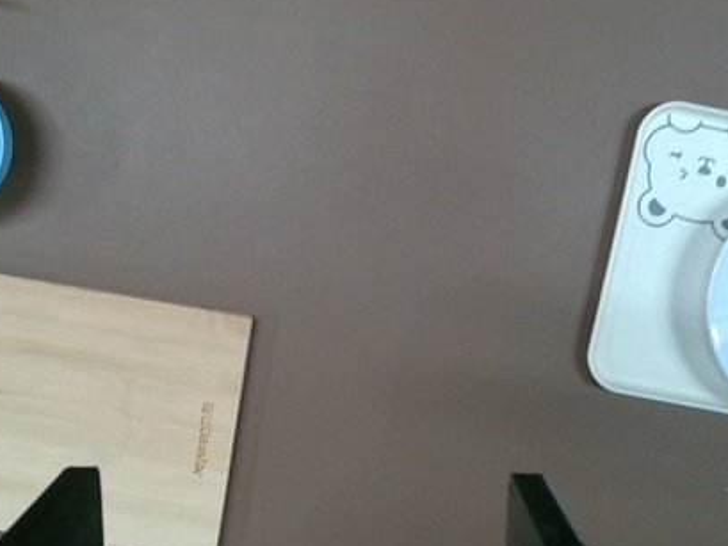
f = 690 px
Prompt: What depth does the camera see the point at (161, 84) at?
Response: 61.0 centimetres

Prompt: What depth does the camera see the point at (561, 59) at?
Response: 61.4 centimetres

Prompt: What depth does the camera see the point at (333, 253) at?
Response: 62.8 centimetres

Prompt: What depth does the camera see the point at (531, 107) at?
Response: 61.8 centimetres

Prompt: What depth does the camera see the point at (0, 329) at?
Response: 61.9 centimetres

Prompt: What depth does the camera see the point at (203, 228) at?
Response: 62.4 centimetres

